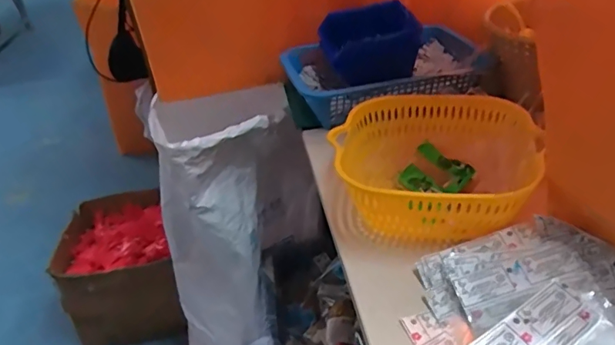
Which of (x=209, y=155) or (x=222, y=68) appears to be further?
(x=222, y=68)

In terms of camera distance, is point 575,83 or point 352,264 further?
point 352,264

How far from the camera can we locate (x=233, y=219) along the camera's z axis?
0.857m

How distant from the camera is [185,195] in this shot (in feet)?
2.636

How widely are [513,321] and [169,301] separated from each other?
1001mm

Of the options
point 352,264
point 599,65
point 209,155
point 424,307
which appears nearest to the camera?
point 599,65

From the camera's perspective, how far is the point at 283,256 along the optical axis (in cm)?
100.0

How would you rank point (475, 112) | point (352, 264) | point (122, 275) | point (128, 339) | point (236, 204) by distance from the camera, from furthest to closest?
point (128, 339)
point (122, 275)
point (236, 204)
point (475, 112)
point (352, 264)

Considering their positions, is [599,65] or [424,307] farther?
[424,307]

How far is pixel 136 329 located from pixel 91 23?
34.92 inches

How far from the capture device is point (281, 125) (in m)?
0.871

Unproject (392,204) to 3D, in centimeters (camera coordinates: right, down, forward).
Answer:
(7.7, 2.9, 45.1)

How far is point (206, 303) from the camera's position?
1.071 meters

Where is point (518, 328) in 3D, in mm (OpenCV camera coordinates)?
(160, 118, 378)

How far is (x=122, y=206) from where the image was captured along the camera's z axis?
4.513ft

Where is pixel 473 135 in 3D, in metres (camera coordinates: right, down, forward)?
(0.191, -0.043, 0.574)

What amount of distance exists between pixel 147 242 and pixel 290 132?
55.1 centimetres

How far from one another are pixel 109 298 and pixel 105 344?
19.5 cm

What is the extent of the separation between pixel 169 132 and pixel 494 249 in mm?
570

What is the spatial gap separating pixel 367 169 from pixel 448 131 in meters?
0.107

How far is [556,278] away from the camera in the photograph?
15.78 inches

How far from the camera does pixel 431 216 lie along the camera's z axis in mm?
451

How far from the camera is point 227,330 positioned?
3.603 ft
